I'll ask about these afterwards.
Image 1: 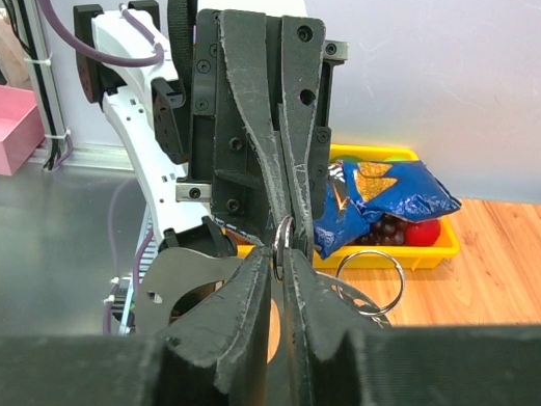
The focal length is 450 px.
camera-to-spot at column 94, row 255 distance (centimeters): 64.7
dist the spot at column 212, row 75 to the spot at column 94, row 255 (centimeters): 50.7
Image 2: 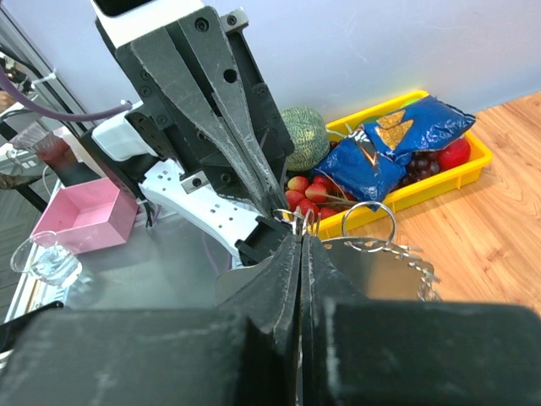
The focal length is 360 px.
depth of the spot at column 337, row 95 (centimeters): 72.5
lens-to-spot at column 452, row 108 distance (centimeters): 58.1
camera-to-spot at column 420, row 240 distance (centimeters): 58.3
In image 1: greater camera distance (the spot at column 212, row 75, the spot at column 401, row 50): spot at column 401, row 50
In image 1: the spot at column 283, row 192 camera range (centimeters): 17.0
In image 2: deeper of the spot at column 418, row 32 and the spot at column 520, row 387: spot at column 418, row 32
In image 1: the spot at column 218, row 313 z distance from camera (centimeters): 9.1
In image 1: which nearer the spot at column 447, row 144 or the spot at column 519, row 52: spot at column 519, row 52
